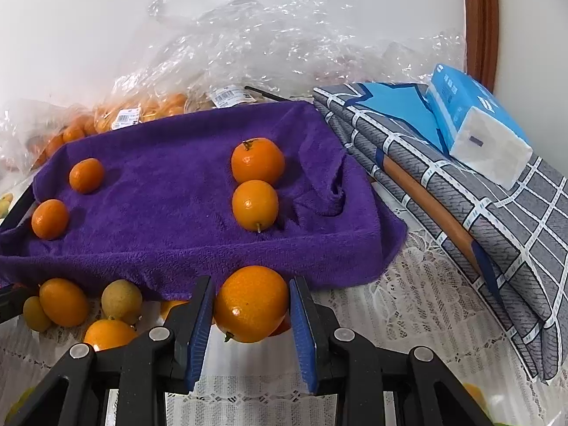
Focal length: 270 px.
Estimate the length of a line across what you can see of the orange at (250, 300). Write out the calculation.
Real span ≈ 3.4 cm
Endpoints: (246, 343), (255, 265)
Span in pixels = √((255 - 246)² + (343 - 265)²) = 79 px
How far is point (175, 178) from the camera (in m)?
0.247
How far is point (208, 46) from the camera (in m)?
0.353
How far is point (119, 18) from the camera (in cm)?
32.9
